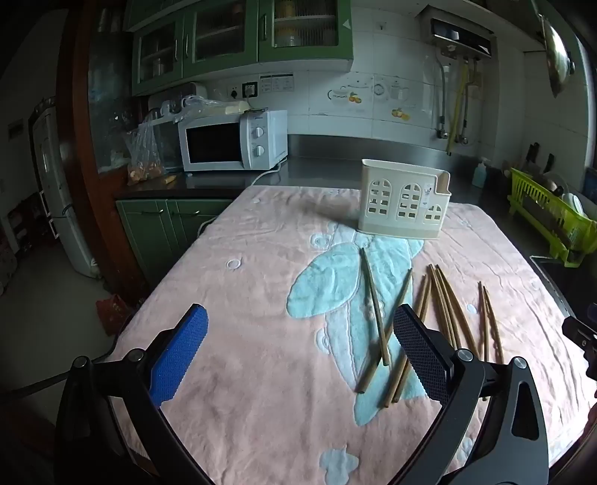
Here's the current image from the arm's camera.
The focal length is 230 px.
What's the range from the camera to the holder seen at (x=403, y=202)? Answer in a sentence. -> The distance between the lens and the holder seen at (x=403, y=202) is 41.7 centimeters.
Now find how far the holder seen at (x=403, y=202) is from the chopsticks seen at (x=377, y=310). Answer in a sentence. -> A straight line from the chopsticks seen at (x=377, y=310) to the holder seen at (x=403, y=202) would be 23.5 centimeters long.
Which has the lower depth value, the chopsticks seen at (x=377, y=310) or the white microwave seen at (x=231, y=140)? Answer in a sentence. -> For the chopsticks seen at (x=377, y=310) versus the white microwave seen at (x=231, y=140), closer to the camera is the chopsticks.
The spot at (x=392, y=129) is how far from the camera? Answer in a sentence. -> The spot at (x=392, y=129) sits 103.3 centimeters from the camera.
